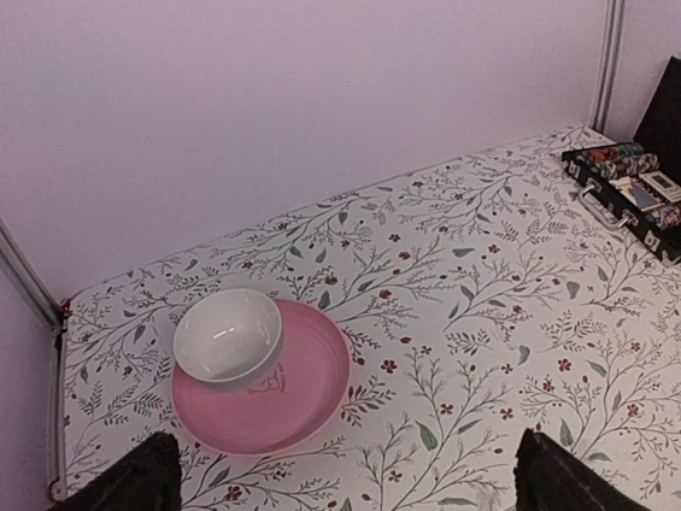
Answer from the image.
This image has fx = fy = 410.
Question: Need depth of the point at x=555, y=421 from the camera.
Answer: Measured from the camera, the point at x=555, y=421 is 35.2 cm away.

Question: Tell me the distance from the viewpoint to the point at x=626, y=346.
Answer: The depth of the point at x=626, y=346 is 39.7 cm.

Question: Camera-to-point at x=185, y=304 range?
Answer: The camera's distance to the point at x=185, y=304 comes out to 52.8 cm.

Question: The point at x=83, y=464 and the point at x=615, y=150: which is further from the camera?
Answer: Between the point at x=83, y=464 and the point at x=615, y=150, the greater distance from the camera belongs to the point at x=615, y=150.

Question: what's the real distance the point at x=83, y=464 to the point at x=185, y=304
Answer: The real-world distance between the point at x=83, y=464 and the point at x=185, y=304 is approximately 25.1 cm.

Question: Looking at this photo, what's the depth of the point at x=244, y=65?
Answer: From the viewpoint of this photo, the point at x=244, y=65 is 48.6 cm away.

